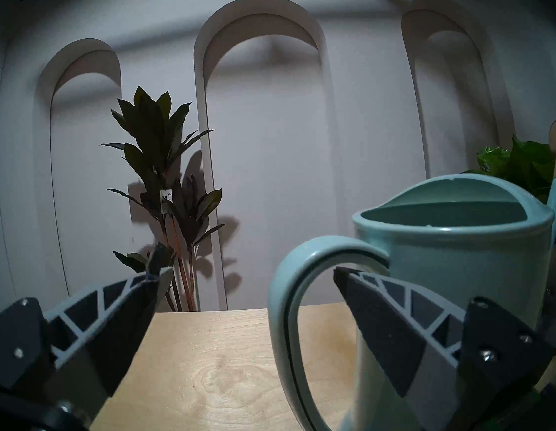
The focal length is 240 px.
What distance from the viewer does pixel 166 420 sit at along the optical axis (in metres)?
0.22

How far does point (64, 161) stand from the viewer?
1.49 m

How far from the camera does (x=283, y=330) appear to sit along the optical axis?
0.11m

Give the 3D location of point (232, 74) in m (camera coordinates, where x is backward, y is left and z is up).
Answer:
(-1.493, 0.290, 0.931)

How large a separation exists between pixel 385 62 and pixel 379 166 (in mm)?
630

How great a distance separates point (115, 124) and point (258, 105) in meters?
0.99

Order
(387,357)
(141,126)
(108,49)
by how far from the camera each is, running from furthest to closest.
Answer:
1. (108,49)
2. (141,126)
3. (387,357)

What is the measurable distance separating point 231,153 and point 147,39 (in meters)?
0.90

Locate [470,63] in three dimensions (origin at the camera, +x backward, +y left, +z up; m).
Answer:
(-1.503, -1.452, 1.107)

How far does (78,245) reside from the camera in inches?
61.24

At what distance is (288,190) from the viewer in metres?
1.56

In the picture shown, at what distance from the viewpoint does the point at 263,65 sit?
1.49 metres

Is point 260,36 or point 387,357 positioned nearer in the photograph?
point 387,357

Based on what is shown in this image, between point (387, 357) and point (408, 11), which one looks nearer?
point (387, 357)

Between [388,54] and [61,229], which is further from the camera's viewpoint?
[61,229]

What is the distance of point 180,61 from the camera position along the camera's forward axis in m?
1.30

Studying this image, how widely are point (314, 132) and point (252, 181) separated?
509 mm

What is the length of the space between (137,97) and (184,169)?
1.560 ft

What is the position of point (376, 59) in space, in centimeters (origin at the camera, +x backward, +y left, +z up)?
(-132.1, -59.4, 91.4)

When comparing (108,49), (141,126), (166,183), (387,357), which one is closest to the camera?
(387,357)

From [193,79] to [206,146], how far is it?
396mm

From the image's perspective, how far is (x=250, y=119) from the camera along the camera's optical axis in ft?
4.98

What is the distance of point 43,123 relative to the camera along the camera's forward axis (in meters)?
1.39
